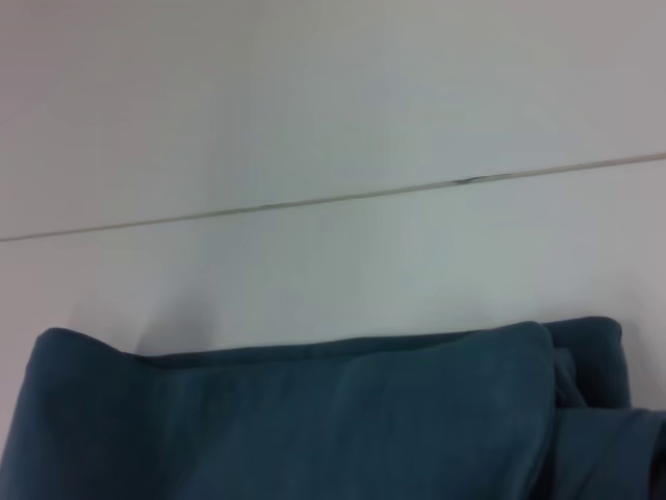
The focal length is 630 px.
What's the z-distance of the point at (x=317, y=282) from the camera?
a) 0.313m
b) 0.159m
a

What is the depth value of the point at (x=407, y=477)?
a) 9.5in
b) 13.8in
a

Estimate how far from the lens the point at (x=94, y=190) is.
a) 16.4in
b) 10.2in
a

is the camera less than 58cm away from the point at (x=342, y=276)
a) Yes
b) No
a

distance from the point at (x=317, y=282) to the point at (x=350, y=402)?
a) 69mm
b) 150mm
a

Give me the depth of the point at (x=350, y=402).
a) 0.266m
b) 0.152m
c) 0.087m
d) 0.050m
a

